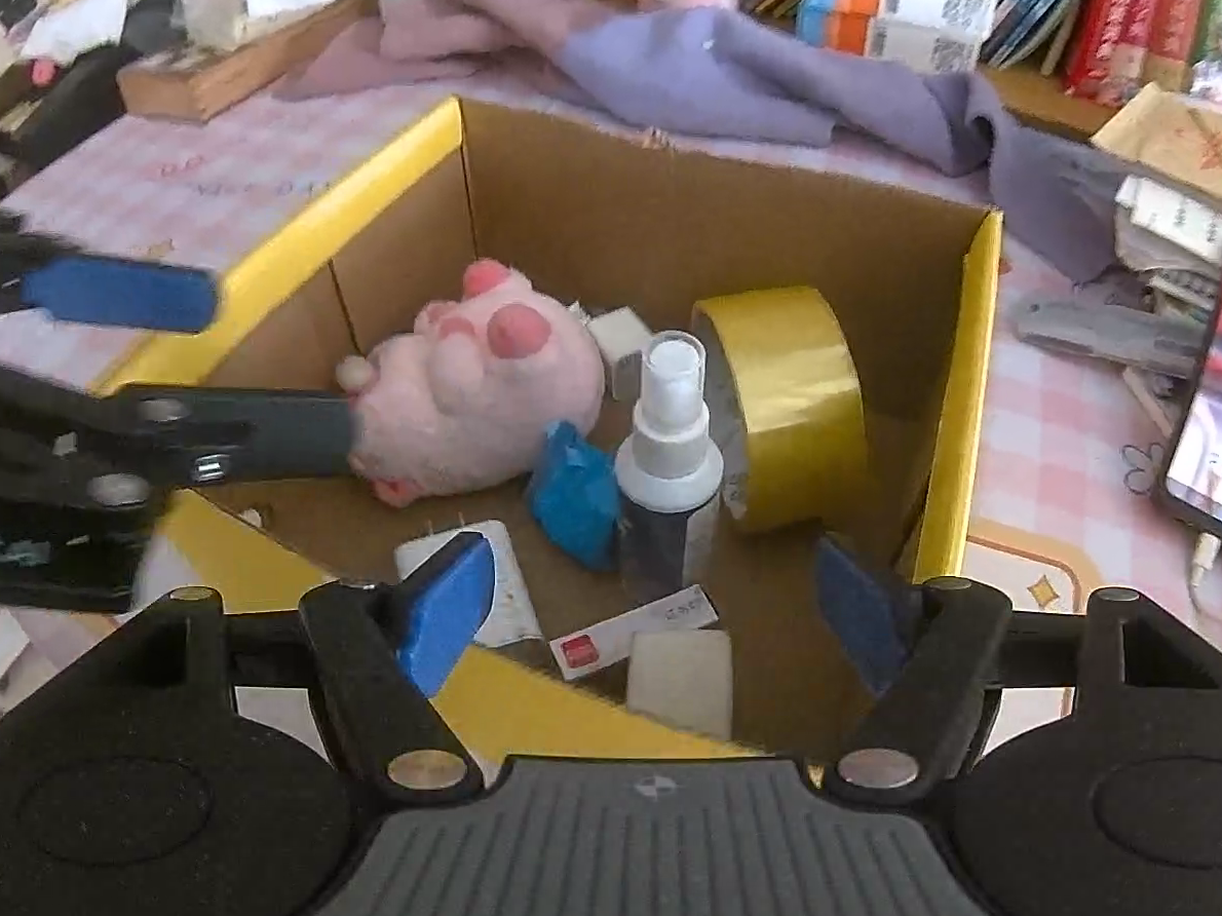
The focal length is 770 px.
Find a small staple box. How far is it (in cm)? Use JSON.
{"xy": [632, 630], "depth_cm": 24.1}
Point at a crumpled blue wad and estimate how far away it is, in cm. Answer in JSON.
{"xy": [576, 499], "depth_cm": 27.5}
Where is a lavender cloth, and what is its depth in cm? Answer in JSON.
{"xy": [730, 75], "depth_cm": 52.1}
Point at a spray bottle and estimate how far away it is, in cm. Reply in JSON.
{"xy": [664, 462], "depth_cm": 21.8}
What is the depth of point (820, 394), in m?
0.256
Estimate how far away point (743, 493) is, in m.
0.266
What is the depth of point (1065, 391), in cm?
36.1
